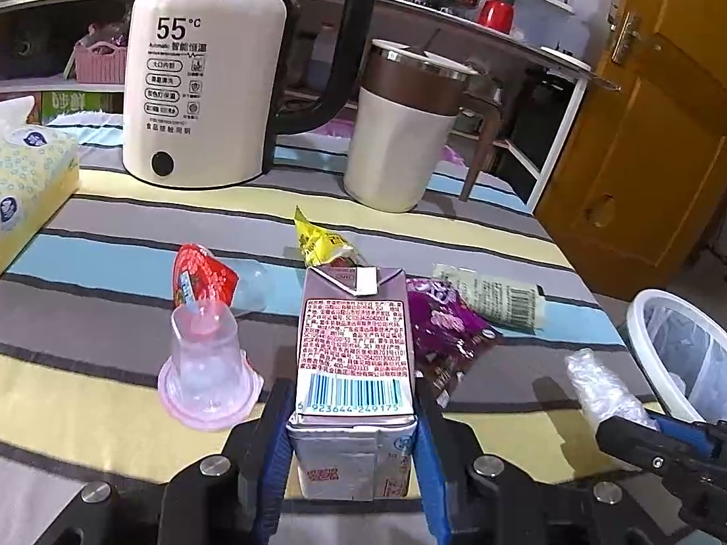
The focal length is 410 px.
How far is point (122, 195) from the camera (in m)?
0.273
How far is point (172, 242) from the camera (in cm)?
24.5
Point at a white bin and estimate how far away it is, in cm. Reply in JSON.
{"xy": [689, 379], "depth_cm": 37.0}
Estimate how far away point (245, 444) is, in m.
0.087
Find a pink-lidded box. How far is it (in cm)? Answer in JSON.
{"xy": [352, 424], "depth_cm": 10.0}
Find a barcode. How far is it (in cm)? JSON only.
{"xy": [331, 394], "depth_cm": 10.7}
